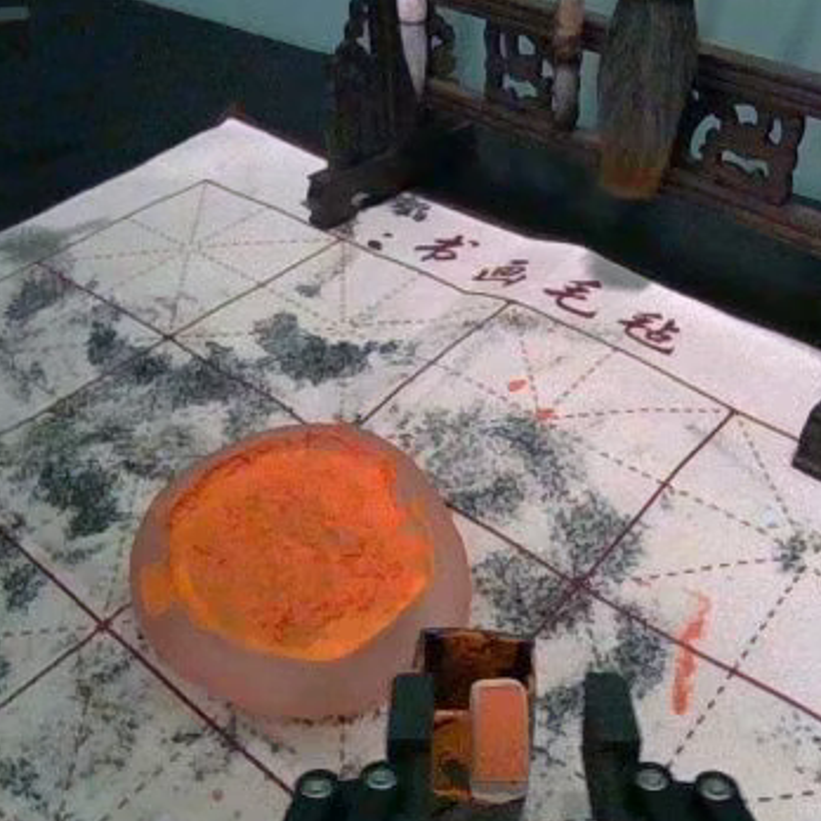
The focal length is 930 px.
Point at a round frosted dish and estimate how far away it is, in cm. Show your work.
Pixel: (296, 560)
Edge pixels: (184, 678), (411, 464)
Size in the image = sqrt((411 - 184)**2 + (678 - 464)**2) = 312 px
Actual size ~ 8.8 cm
Depth = focal length * actual size / size in the image = 930 * 8.8 / 312 = 26.2 cm
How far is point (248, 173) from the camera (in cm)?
46.3
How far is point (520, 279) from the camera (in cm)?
38.2
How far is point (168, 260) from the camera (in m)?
0.404
